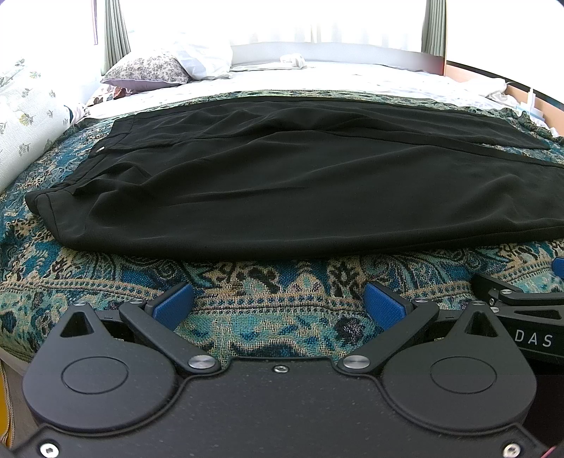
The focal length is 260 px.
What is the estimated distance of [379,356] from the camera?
6.0 cm

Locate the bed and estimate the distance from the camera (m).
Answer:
(246, 303), 0.143 m

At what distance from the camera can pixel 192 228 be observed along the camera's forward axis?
189 millimetres

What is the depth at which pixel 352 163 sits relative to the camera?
0.253 meters

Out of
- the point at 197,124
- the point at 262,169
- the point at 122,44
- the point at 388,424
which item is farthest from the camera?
the point at 122,44

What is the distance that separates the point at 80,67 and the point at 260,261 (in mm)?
1839

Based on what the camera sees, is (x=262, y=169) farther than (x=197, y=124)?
No

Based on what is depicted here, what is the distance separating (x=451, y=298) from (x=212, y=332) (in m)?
0.144

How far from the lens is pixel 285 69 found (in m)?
1.107

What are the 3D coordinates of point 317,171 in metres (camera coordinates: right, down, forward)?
(0.034, -0.046, 0.243)

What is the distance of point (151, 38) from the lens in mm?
1300

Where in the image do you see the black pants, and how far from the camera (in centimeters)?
[282,183], 23.0 centimeters

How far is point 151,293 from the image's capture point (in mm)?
147

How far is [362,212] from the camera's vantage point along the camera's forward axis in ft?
0.654

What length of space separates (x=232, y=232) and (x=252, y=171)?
0.090 metres

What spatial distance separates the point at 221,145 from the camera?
0.987 feet

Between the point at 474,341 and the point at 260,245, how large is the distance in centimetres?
13.3

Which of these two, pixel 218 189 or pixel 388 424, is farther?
pixel 218 189

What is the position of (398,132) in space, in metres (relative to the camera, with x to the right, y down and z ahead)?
(0.160, -0.121, 0.320)
